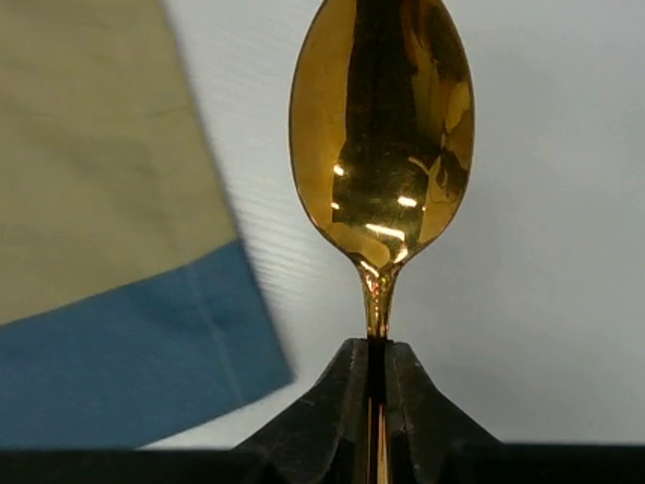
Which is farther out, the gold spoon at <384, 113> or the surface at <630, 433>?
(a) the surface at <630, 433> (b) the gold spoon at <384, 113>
a
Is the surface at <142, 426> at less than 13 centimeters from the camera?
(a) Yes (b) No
b
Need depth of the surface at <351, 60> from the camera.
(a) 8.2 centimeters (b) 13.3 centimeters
b
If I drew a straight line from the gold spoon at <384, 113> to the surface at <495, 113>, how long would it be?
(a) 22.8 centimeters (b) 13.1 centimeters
b
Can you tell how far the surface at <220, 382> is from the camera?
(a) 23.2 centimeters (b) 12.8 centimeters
a
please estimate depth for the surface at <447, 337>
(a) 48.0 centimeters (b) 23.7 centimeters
b
